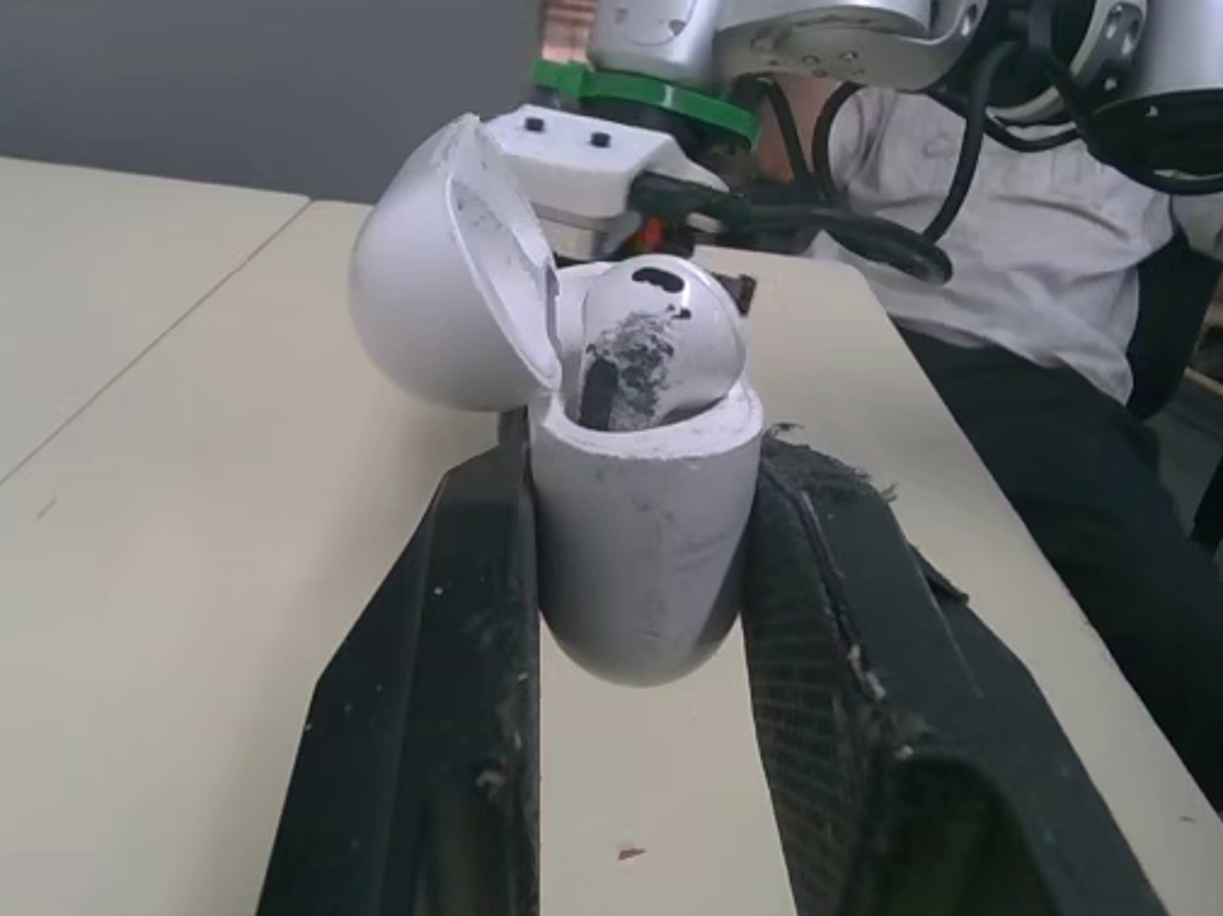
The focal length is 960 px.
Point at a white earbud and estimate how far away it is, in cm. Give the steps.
Position in the image: (662, 325)
Opposite edges: (584, 344), (744, 344)
Apparent size = 744 − 584 = 160 px
True size ≈ 1.4 cm
Distance from the camera = focal length × true size / apparent size = 960 × 1.4 / 160 = 8.4 cm
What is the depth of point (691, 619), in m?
0.084
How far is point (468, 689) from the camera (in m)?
0.062
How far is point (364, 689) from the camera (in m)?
0.064
